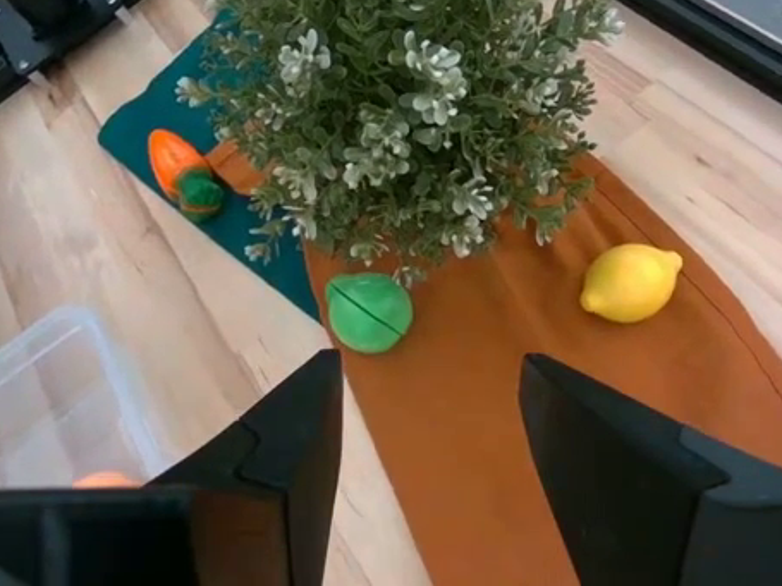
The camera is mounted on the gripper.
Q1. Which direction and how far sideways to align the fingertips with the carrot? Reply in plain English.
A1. Roughly 16 centimeters left.

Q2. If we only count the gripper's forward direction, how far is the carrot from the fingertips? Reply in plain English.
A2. 33 centimeters in the pointing direction.

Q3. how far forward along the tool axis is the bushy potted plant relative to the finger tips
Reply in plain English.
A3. 15 centimeters or so.

